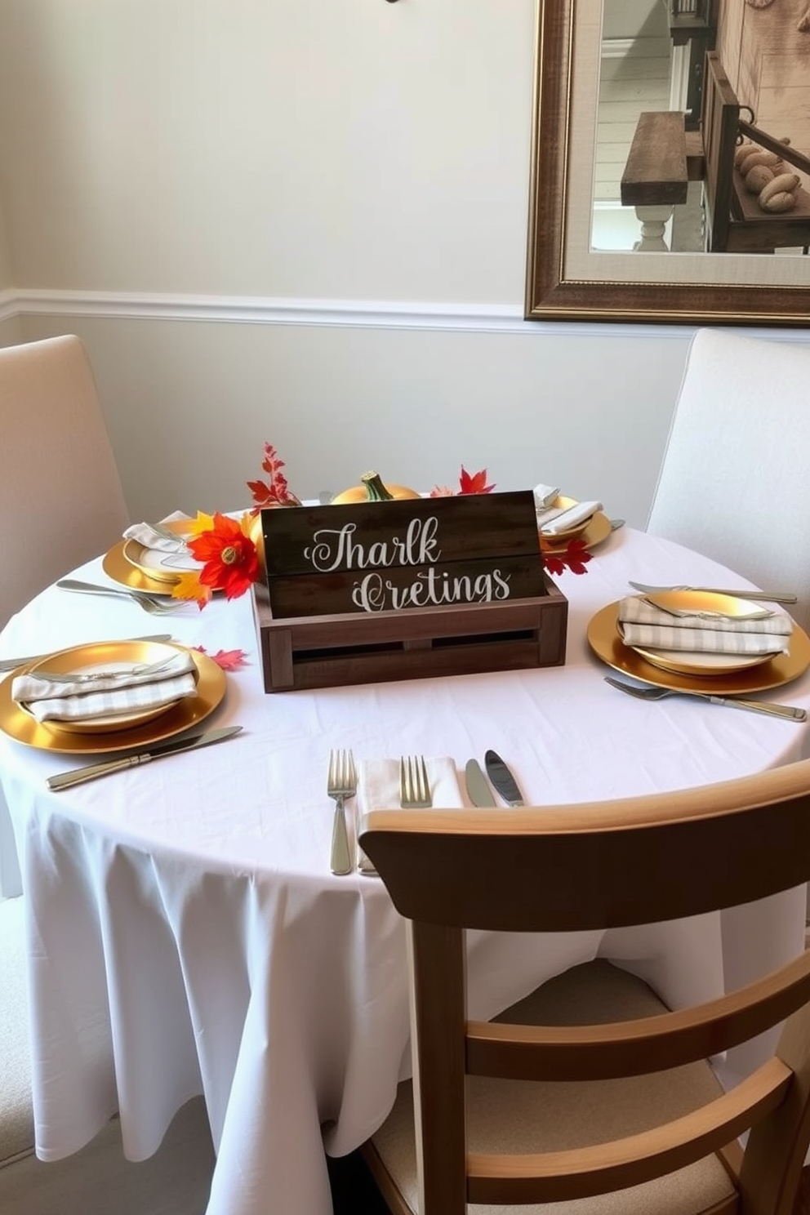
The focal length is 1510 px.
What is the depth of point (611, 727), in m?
2.011
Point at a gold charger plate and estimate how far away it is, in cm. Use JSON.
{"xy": [106, 662], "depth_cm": 213.5}
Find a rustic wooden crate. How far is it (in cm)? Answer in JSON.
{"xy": [408, 642], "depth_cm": 211.1}
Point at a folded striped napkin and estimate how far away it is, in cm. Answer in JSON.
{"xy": [106, 692], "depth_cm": 200.2}
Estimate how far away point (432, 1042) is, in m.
1.526
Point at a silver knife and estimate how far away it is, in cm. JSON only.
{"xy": [140, 757], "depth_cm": 194.6}
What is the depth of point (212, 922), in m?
1.809
